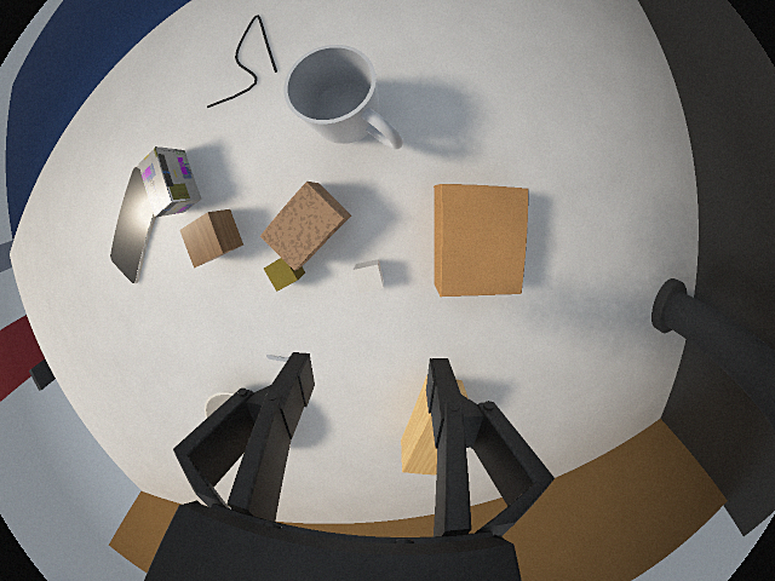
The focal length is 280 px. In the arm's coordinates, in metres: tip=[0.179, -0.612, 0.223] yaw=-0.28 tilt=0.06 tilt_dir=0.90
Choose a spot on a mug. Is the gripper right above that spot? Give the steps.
Mug: at (337, 93)
Going straight down, the gripper lands at: (379, 285)
Error right in the image ≈ -0.043 m
Error up in the image ≈ 0.197 m
Image right, in the arm's axes = (cos(yaw), sin(yaw)) = (cos(-0.28), sin(-0.28)) = (0.961, -0.276)
Image up, in the arm's axes = (-sin(yaw), cos(yaw)) = (0.276, 0.961)
Move = error right · image right + error up · image up = -0.043 · (0.961, -0.276) + 0.197 · (0.276, 0.961) = (0.013, 0.201) m
Goal = tip + move = (0.179, -0.612) + (0.013, 0.201) = (0.192, -0.411) m
Distance to move = √(0.013² + 0.201²) = 0.201 m
Lined up (within 0.02 m)? 0.201 ≥ 0.02, so no
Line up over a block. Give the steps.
Block: at (282, 274)
Going straight down, the gripper lands at: (379, 285)
Error right in the image ≈ -0.094 m
Error up in the image ≈ 0.019 m
Image right, in the arm's axes = (cos(yaw), sin(yaw)) = (cos(-0.28), sin(-0.28)) = (0.961, -0.276)
Image up, in the arm's axes = (-sin(yaw), cos(yaw)) = (0.276, 0.961)
Move = error right · image right + error up · image up = -0.094 · (0.961, -0.276) + 0.019 · (0.276, 0.961) = (-0.085, 0.044) m
Goal = tip + move = (0.179, -0.612) + (-0.085, 0.044) = (0.094, -0.568) m
Distance to move = √((-0.085)² + 0.044²) = 0.096 m
Lined up before moving (within 0.02 m)? 0.096 ≥ 0.02, so no
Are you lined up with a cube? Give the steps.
Cube: at (368, 276)
Going straight down, the gripper lands at: (379, 285)
Error right in the image ≈ -0.010 m
Error up in the image ≈ 0.016 m
Image right, in the arm's axes = (cos(yaw), sin(yaw)) = (cos(-0.28), sin(-0.28)) = (0.961, -0.276)
Image up, in the arm's axes = (-sin(yaw), cos(yaw)) = (0.276, 0.961)
Move = error right · image right + error up · image up = -0.010 · (0.961, -0.276) + 0.016 · (0.276, 0.961) = (-0.005, 0.018) m
Goal = tip + move = (0.179, -0.612) + (-0.005, 0.018) = (0.174, -0.594) m
Distance to move = √((-0.005)² + 0.018²) = 0.019 m
Lined up (within 0.02 m)? 0.019 < 0.02, so yes
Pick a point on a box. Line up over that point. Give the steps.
Box: at (304, 224)
Going straight down, the gripper lands at: (379, 285)
Error right in the image ≈ -0.063 m
Error up in the image ≈ 0.067 m
Image right, in the arm's axes = (cos(yaw), sin(yaw)) = (cos(-0.28), sin(-0.28)) = (0.961, -0.276)
Image up, in the arm's axes = (-sin(yaw), cos(yaw)) = (0.276, 0.961)
Move = error right · image right + error up · image up = -0.063 · (0.961, -0.276) + 0.067 · (0.276, 0.961) = (-0.042, 0.082) m
Goal = tip + move = (0.179, -0.612) + (-0.042, 0.082) = (0.137, -0.530) m
Distance to move = √((-0.042)² + 0.082²) = 0.092 m
Lined up before moving (within 0.02 m)? 0.092 ≥ 0.02, so no
